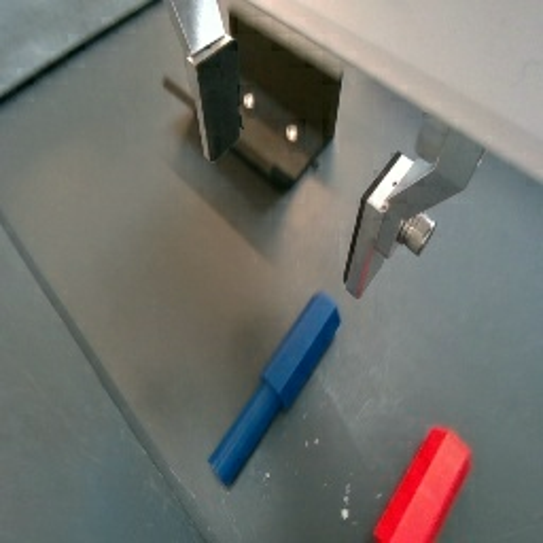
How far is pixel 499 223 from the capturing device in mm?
251

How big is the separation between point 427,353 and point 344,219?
0.305 feet

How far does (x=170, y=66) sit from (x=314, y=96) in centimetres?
16.3

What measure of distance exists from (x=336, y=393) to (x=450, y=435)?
62 millimetres

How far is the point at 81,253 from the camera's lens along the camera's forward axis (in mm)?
249

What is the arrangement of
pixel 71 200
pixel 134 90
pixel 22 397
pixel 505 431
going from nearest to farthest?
pixel 22 397, pixel 505 431, pixel 71 200, pixel 134 90

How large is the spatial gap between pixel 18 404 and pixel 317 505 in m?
0.159

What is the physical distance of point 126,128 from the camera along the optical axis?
0.306 metres

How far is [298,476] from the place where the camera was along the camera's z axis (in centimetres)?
18.3

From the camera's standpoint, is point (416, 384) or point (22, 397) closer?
point (22, 397)

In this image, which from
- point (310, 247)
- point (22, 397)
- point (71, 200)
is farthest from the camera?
point (71, 200)

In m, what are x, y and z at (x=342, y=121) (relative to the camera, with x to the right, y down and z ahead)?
(0.070, -0.102, 0.302)

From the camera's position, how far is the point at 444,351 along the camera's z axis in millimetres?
211

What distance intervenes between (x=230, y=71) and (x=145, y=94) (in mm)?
199

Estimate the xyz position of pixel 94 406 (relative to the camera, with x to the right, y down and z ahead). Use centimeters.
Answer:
(-9.7, 5.7, 18.6)

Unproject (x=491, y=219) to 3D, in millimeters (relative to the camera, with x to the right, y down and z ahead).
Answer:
(174, -30, 253)

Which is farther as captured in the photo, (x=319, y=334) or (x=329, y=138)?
(x=329, y=138)

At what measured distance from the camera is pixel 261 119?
0.969ft

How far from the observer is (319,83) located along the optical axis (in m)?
0.265

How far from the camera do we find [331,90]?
0.260 metres

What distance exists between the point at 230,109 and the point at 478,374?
0.191 m

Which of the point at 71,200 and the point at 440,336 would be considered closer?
the point at 440,336

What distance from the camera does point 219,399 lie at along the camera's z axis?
7.95 inches
